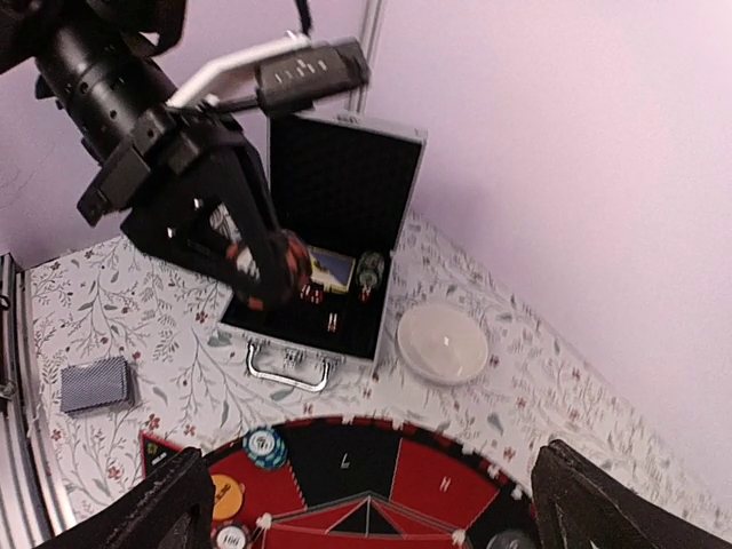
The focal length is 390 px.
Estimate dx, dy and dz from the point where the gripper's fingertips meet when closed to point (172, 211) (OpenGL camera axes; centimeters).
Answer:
(-9.3, 8.1, -7.2)

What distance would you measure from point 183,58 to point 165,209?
0.504 m

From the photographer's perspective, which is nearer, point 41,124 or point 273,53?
point 273,53

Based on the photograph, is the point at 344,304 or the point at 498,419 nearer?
the point at 498,419

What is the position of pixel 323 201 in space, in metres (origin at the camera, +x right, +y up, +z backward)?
(-0.064, 0.101, -0.554)

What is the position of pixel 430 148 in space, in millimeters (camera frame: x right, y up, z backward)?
(115, 227, -683)

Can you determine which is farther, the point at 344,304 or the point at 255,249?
the point at 344,304

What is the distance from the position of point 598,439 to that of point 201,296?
60.1 cm

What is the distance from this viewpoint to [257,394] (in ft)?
1.419

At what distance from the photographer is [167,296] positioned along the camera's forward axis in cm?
50.5

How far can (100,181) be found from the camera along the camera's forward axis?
137 millimetres

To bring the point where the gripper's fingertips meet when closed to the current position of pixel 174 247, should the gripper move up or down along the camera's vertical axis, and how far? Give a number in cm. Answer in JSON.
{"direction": "up", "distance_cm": 6.4}

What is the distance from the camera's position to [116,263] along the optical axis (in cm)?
52.8

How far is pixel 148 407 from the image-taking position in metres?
0.385

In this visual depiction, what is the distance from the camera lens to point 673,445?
44.1cm

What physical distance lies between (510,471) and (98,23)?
0.555 m

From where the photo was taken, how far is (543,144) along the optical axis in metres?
0.509

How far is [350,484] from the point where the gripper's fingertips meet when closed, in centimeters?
32.7

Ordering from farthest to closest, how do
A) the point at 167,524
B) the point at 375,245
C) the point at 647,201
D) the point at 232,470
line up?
the point at 375,245, the point at 647,201, the point at 232,470, the point at 167,524

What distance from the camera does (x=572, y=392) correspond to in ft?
1.655

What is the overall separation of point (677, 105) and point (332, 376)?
21.59 inches

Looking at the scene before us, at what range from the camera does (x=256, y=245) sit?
0.590 feet

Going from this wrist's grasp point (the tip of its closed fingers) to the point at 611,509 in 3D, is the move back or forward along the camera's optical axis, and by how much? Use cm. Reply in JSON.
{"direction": "back", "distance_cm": 3.7}

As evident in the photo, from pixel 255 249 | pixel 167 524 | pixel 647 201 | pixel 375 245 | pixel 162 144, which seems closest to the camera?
pixel 167 524

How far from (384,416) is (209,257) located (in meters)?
0.327

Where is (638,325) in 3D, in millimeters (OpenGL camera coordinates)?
(391, -77, -465)

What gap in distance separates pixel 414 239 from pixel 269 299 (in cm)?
52.8
